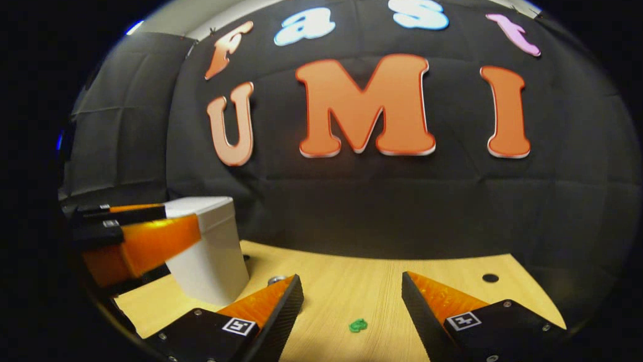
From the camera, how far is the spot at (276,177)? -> 23.7 in
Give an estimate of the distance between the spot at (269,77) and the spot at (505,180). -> 31.4 in
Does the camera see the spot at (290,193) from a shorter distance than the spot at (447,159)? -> nope
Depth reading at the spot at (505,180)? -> 14.6 in
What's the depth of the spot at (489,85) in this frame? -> 12.7 in
